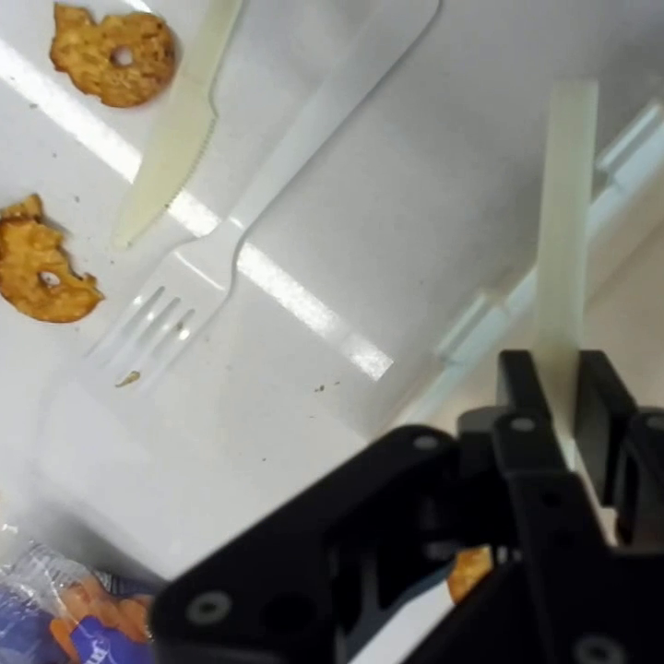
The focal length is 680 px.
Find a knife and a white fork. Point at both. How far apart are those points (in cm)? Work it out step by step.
Knife: pixel (171, 152), depth ~ 24.3 cm
White fork: pixel (273, 175), depth ~ 24.8 cm
Gap in the image plane ~ 3.6 cm
Depth gap = 24.8 - 24.3 = 0.5 cm
Total distance = sqrt(gap in the image plane**2 + depth gap**2) = sqrt(3.6**2 + 0.5**2) = 3.6 cm
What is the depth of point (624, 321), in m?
0.268
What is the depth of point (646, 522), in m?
0.118
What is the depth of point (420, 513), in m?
0.116
